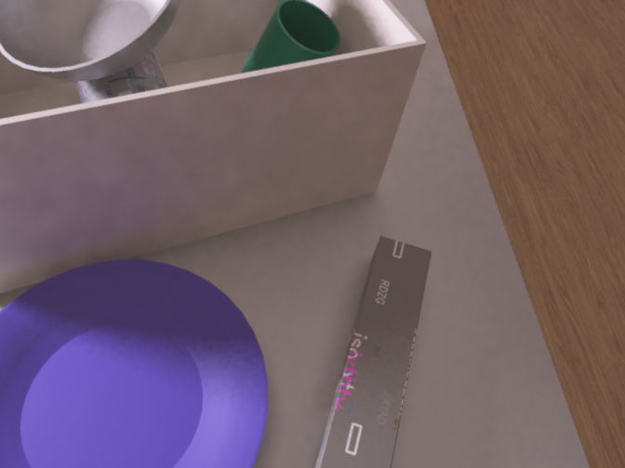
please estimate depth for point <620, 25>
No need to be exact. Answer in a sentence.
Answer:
From where the picture was taken, point <620, 25> is about 1970 mm away.
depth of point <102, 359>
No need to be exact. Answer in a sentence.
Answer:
From the lens, point <102, 359> is about 375 mm away.
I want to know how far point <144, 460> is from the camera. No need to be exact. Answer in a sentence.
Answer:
From the lens, point <144, 460> is about 339 mm away.
